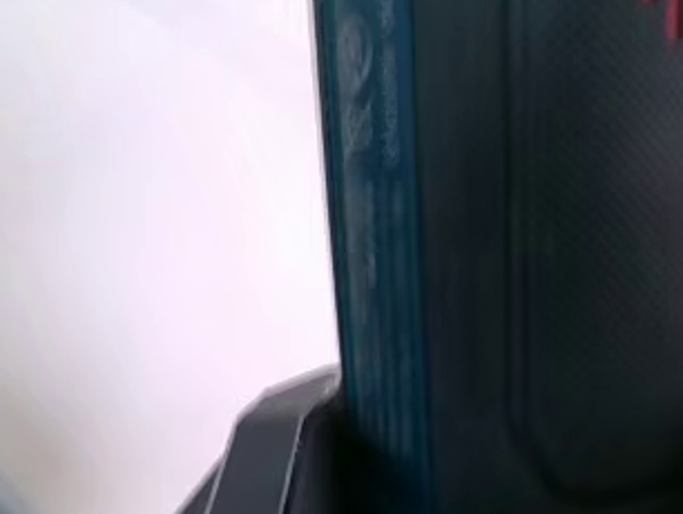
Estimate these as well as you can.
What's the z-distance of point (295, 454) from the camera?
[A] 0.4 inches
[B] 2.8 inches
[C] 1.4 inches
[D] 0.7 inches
B
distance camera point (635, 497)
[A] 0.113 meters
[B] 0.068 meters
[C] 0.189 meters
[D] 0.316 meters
B
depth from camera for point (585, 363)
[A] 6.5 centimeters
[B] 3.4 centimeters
A
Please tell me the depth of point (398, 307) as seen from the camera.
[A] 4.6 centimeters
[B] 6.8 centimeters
B
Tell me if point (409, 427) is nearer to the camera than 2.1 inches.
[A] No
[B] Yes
A
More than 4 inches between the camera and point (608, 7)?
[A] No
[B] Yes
A
